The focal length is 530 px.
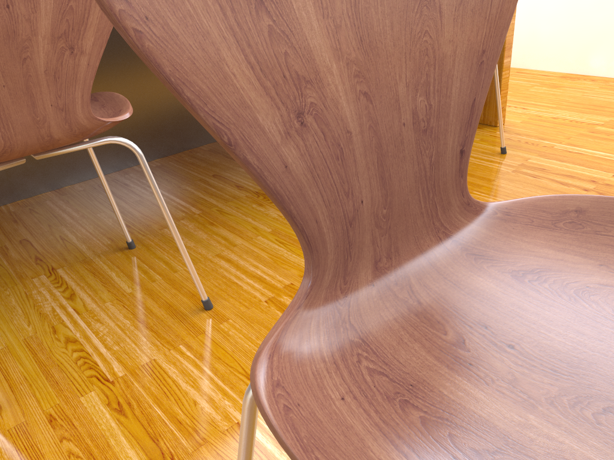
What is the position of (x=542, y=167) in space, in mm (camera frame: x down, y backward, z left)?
(-186, -1575, -697)

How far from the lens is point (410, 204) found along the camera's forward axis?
42cm

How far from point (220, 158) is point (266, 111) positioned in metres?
1.57

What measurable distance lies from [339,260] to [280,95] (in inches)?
4.9

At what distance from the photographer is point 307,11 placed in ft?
1.08

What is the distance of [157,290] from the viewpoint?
1.13 m

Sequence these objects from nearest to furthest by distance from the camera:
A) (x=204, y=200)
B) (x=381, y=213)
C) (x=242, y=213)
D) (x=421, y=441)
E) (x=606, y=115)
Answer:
1. (x=421, y=441)
2. (x=381, y=213)
3. (x=242, y=213)
4. (x=204, y=200)
5. (x=606, y=115)

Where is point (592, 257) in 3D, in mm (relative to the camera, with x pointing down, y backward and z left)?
(22, -435, -233)

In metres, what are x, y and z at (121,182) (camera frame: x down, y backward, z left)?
(-0.15, -1.72, 0.60)

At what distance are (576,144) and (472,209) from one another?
148 cm

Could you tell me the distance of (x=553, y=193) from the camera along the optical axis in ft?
4.62

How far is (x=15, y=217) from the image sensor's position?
1528 mm

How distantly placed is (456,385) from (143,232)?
3.86 feet

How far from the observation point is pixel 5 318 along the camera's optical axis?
1.07 metres

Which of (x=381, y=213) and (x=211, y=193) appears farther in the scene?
(x=211, y=193)

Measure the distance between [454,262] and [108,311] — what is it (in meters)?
0.83

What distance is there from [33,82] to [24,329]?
521 mm

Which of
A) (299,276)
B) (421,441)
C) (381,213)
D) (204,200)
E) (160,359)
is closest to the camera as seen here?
(421,441)

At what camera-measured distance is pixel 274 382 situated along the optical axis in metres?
0.31

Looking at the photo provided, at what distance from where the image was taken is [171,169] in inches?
70.3

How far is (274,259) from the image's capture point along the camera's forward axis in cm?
121

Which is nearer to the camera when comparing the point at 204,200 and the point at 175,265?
the point at 175,265

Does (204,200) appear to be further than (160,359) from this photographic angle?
Yes
